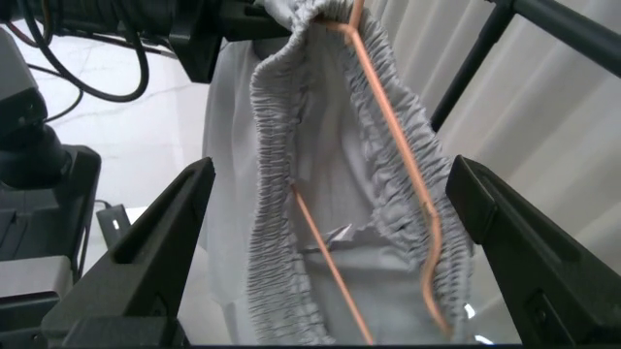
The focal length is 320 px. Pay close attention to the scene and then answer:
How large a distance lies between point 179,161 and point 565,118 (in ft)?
4.890

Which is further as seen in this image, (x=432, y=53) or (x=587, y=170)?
(x=432, y=53)

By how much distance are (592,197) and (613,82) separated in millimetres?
306

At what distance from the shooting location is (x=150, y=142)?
1520 mm

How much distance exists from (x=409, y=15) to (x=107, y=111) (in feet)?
5.096

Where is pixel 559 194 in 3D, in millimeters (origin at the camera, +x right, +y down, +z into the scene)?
(764, 62, 941)

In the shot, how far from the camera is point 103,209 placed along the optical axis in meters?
1.175

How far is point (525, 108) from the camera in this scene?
38.57 inches

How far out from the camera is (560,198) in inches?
36.93

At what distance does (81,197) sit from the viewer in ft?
1.530

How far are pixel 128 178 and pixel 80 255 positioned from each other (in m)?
1.043

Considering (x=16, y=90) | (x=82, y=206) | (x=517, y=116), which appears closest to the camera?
(x=16, y=90)

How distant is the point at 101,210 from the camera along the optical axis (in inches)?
46.03

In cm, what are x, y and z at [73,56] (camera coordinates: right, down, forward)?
(-139.6, -69.6, 183.5)

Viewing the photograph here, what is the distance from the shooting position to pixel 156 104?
5.626ft

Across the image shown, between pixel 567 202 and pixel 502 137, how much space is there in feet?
0.897

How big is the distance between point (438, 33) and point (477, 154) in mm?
532

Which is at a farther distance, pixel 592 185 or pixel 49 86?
pixel 49 86

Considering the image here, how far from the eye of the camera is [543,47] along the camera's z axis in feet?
3.036

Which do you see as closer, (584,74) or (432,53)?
(584,74)

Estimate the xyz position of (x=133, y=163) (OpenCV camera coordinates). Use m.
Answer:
(-0.793, -0.048, 1.411)

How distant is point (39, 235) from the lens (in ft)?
1.349

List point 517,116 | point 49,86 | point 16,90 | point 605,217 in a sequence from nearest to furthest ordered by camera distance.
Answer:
1. point 16,90
2. point 605,217
3. point 517,116
4. point 49,86
